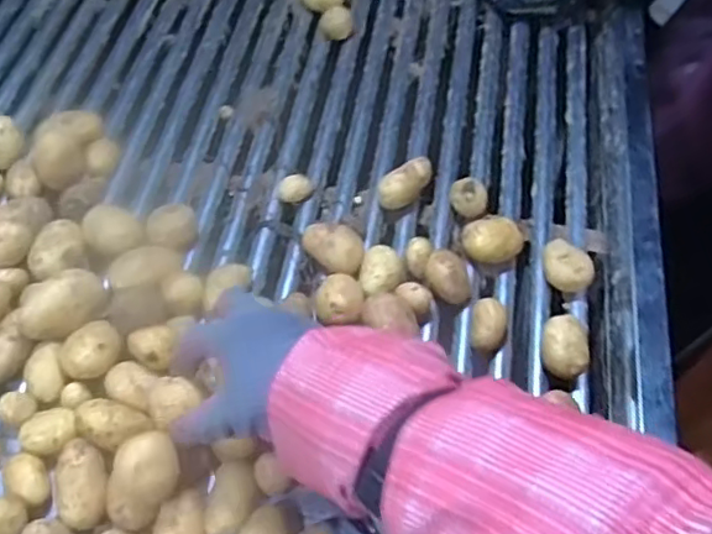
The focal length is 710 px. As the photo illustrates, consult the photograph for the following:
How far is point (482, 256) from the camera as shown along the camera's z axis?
624 mm

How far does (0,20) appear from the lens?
783 millimetres

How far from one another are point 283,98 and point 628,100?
13.06 inches

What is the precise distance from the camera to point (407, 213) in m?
0.663

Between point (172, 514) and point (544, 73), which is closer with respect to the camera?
point (172, 514)

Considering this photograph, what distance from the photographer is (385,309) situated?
559 millimetres

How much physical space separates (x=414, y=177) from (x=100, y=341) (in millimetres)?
305

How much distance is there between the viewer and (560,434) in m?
0.307

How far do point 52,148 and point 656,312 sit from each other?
531 mm

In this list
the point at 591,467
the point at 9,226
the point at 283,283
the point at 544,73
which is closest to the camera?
the point at 591,467

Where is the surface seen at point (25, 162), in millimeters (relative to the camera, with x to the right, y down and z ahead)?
(-310, -98, 645)

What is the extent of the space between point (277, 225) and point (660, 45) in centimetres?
47.0

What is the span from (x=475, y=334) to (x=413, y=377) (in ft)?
0.702

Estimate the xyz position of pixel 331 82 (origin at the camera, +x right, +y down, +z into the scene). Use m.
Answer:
(-0.026, -0.195, 0.754)

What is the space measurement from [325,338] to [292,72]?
430 mm

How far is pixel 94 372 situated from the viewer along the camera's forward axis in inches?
20.41

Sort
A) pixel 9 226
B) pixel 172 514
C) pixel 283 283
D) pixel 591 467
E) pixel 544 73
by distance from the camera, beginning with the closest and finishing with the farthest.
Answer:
pixel 591 467, pixel 172 514, pixel 9 226, pixel 283 283, pixel 544 73

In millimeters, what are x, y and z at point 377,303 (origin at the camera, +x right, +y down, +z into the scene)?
(16, 29, 562)

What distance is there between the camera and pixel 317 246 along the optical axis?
23.96 inches

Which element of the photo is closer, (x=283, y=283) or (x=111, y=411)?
(x=111, y=411)

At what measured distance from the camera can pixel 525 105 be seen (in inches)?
29.55

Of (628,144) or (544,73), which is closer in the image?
(628,144)

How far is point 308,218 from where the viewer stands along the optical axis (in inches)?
25.61
